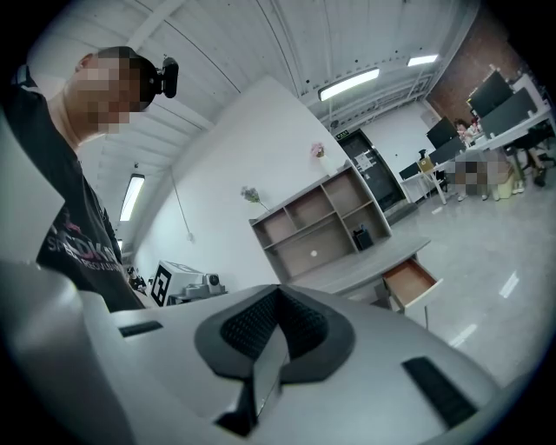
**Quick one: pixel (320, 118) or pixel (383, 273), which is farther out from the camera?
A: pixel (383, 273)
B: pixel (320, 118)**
B

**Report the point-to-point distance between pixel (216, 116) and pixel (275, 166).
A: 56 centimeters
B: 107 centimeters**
B

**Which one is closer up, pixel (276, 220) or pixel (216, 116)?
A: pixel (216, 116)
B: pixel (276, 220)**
B

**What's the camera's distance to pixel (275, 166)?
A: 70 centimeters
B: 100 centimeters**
B

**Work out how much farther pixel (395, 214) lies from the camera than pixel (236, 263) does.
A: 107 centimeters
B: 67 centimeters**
A

